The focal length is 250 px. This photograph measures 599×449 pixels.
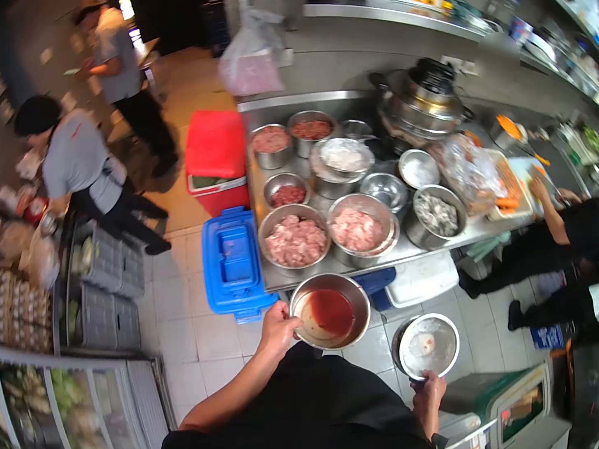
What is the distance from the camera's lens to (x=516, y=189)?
0.880 metres

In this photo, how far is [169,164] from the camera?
79.57 inches

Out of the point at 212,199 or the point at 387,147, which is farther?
the point at 212,199

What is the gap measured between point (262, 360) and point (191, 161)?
0.849 metres

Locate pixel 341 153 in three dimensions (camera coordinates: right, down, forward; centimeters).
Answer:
(14.0, -24.4, 82.8)

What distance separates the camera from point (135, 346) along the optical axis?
4.608 feet

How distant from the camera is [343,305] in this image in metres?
0.621

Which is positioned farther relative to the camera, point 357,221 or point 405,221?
point 405,221

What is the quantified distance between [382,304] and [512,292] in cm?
145.5

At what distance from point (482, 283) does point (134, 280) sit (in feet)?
8.946

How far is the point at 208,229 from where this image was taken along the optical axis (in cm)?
114.3

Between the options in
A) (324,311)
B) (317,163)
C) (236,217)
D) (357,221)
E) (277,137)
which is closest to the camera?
(324,311)

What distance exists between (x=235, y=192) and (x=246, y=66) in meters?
0.578

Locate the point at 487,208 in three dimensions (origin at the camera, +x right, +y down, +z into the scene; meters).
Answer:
(0.713, -0.069, 0.766)

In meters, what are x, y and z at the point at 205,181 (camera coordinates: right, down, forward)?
(-0.439, -0.203, 1.118)

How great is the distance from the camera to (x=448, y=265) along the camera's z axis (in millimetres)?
1284

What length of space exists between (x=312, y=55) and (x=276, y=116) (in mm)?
342

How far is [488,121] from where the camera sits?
43.04 inches

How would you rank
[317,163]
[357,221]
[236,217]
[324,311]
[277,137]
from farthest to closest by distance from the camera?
[236,217]
[277,137]
[317,163]
[357,221]
[324,311]

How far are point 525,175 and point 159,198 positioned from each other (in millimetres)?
2711

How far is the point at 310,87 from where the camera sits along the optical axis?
2.881 feet

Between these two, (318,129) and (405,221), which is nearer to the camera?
(405,221)

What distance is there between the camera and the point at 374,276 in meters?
1.026
